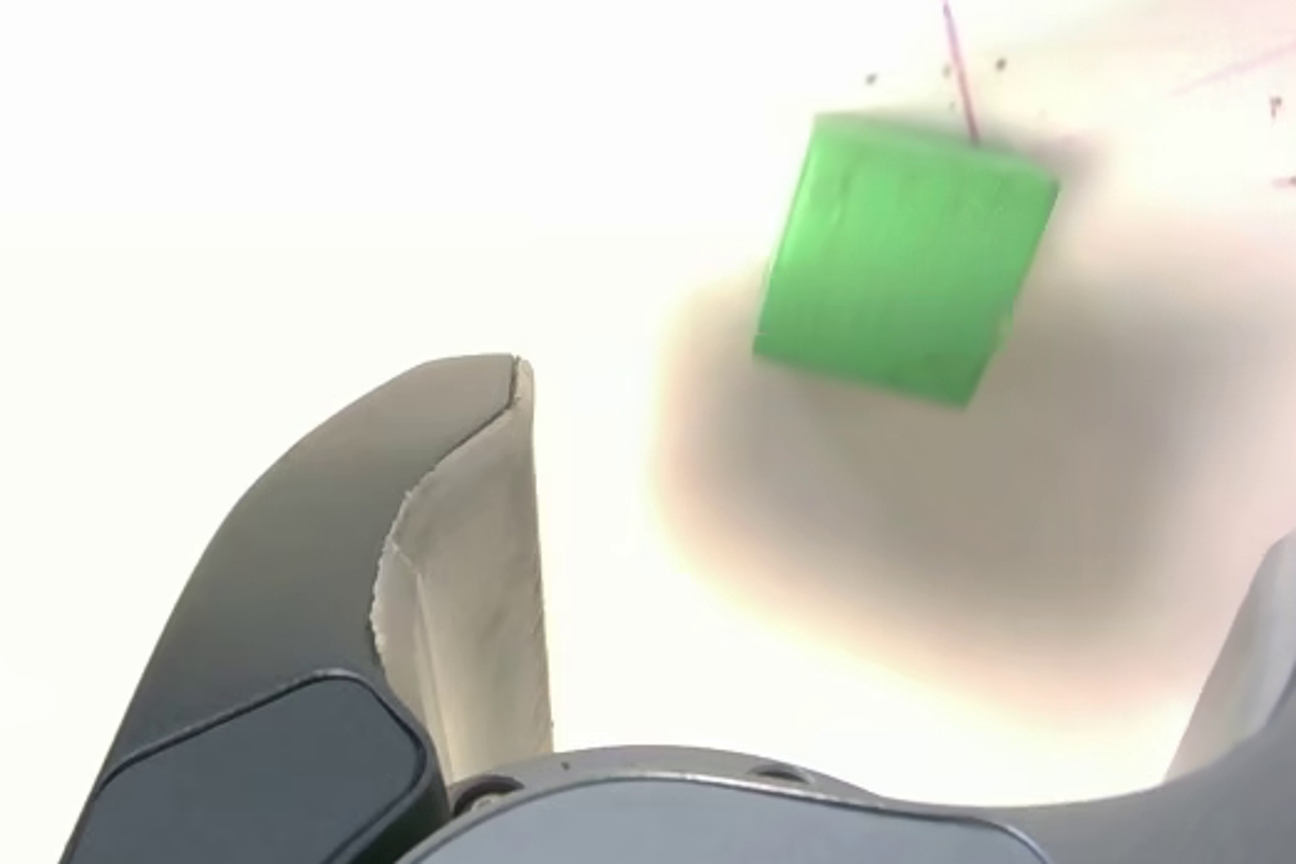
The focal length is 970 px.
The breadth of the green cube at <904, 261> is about 39 mm.
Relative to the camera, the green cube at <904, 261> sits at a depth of 162 mm.
